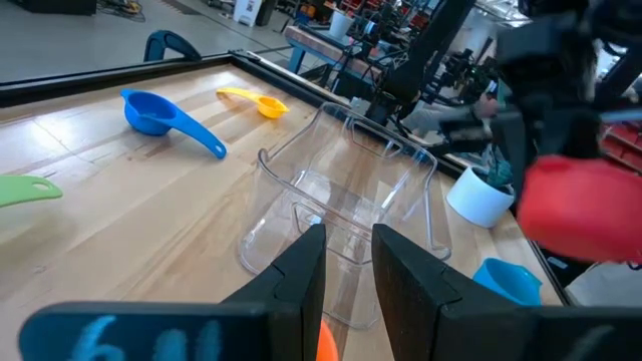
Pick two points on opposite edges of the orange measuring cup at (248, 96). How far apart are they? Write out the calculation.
Real size ≈ 11.1 cm
Edge pixels: (230, 87), (283, 113)
Apparent size = √((283 - 230)² + (113 - 87)²) = 59 px
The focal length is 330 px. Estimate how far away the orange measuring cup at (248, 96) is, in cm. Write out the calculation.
Distance = focal length × real size / apparent size = 330 × 11.1 / 59 = 62.1 cm
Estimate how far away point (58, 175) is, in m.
0.29
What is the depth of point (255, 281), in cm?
6.6
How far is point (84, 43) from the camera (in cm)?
255.8
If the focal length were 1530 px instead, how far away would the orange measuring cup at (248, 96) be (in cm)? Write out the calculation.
Distance = focal length × real size / apparent size = 1530 × 11.1 / 59 = 287.8 cm
